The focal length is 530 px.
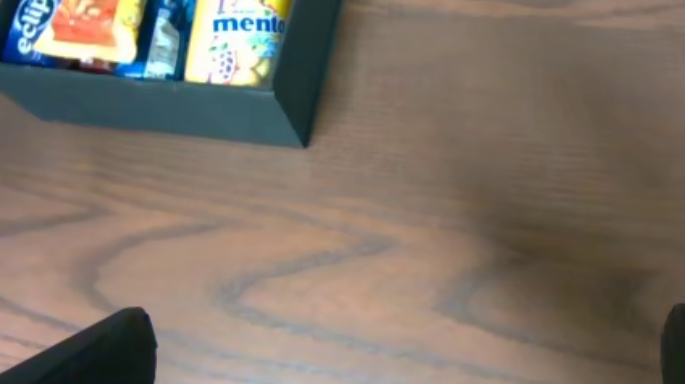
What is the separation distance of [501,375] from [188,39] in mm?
283

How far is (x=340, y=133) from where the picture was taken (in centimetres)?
36.5

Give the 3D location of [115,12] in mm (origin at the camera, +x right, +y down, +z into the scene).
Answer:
(-133, -107, 317)

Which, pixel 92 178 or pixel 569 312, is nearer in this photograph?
pixel 569 312

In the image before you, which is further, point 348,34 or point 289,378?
point 348,34

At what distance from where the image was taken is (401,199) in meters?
0.34

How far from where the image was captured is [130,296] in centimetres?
34.8

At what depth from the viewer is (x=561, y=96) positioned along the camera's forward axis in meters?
0.35

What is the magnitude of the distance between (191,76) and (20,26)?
0.12 meters

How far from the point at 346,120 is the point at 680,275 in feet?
0.77

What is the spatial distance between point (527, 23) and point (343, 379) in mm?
277

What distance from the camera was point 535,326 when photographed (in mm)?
300

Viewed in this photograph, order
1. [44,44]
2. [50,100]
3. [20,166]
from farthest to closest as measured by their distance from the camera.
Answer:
[20,166]
[50,100]
[44,44]

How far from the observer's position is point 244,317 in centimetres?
33.1

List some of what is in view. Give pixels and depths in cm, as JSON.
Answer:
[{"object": "container", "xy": [154, 110], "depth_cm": 34.3}]

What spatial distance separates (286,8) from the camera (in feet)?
1.06

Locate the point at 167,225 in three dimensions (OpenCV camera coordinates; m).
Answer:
(-0.114, 0.021, 0.361)

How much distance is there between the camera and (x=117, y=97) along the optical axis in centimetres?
33.4
